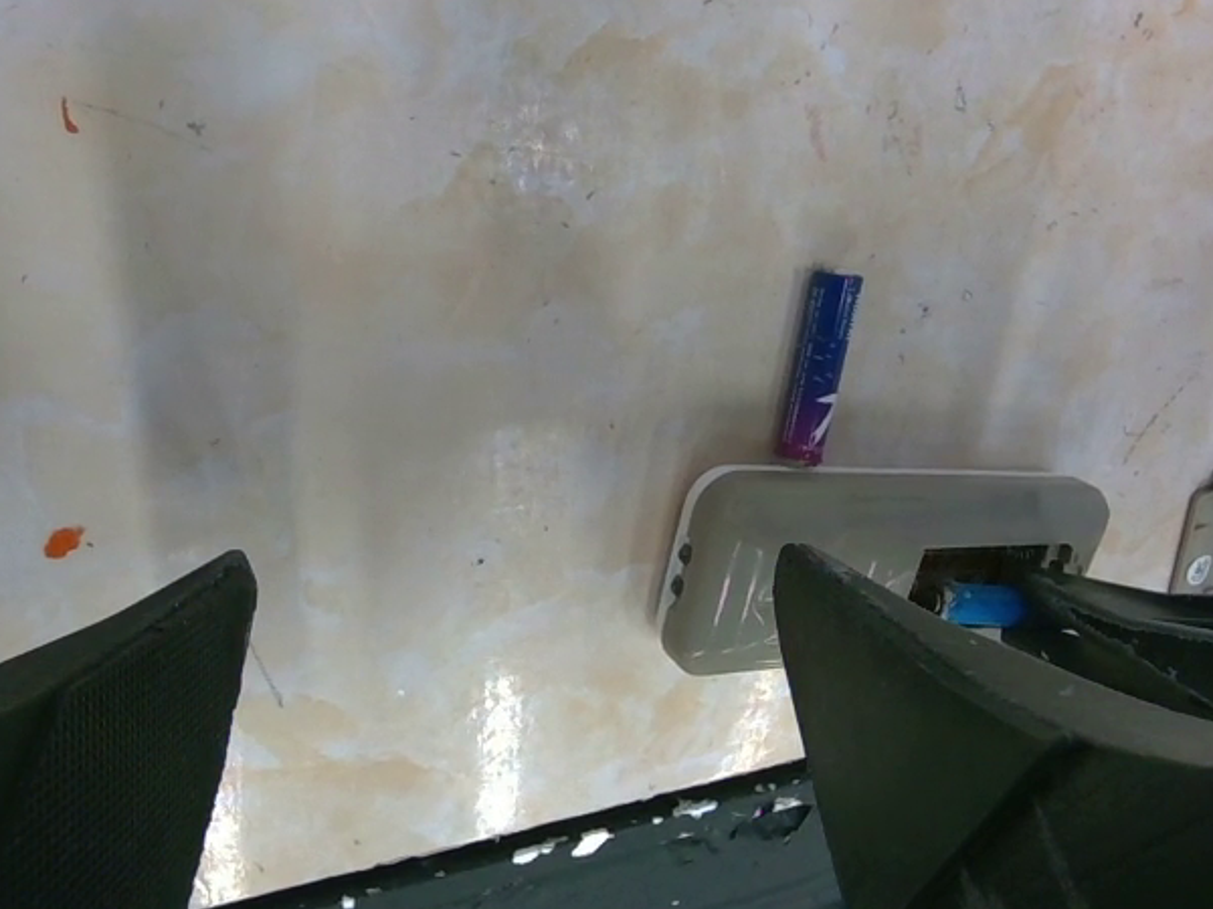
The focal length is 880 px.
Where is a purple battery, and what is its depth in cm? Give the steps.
Location: (835, 291)
Opposite edges: (796, 461), (838, 274)
Size in the image = √((838 − 796)² + (461 − 274)²) = 192 px
Physical size ≈ 4.2 cm
Distance = focal length × physical size ÷ size in the image = 880 × 4.2 ÷ 192 = 19.2 cm
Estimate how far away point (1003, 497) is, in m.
0.22
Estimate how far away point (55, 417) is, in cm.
14.5
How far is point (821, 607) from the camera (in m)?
0.13
